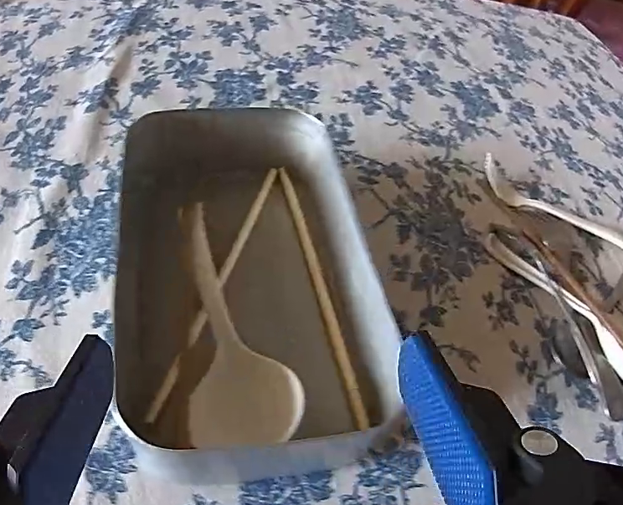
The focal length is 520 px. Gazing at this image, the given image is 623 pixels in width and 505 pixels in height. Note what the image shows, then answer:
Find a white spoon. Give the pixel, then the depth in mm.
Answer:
[247, 385], 241 mm

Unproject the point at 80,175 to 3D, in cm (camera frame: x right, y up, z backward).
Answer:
(-15.8, 5.1, -32.6)

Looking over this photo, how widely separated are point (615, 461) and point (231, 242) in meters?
0.272

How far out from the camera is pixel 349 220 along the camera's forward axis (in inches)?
10.58

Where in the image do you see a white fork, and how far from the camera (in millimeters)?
[551,211], 372 millimeters

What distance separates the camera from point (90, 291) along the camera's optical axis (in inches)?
10.69

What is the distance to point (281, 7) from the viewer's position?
0.545m

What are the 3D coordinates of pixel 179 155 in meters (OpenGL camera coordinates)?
(-0.085, 0.063, -0.322)

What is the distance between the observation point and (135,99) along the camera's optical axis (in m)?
0.390

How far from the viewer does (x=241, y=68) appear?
0.442m

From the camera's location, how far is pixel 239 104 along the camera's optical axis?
0.406m

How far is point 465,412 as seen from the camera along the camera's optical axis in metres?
0.091

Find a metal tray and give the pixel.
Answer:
(138,176)

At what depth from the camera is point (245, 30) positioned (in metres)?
0.493

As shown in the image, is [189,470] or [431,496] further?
[431,496]

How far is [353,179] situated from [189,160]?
0.384 ft

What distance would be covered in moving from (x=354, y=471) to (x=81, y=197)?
238 millimetres

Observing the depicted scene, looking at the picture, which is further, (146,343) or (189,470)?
(146,343)

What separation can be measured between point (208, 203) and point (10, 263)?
131 mm

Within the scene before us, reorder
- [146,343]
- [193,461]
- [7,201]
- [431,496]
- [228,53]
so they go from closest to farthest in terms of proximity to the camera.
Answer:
[193,461]
[431,496]
[146,343]
[7,201]
[228,53]
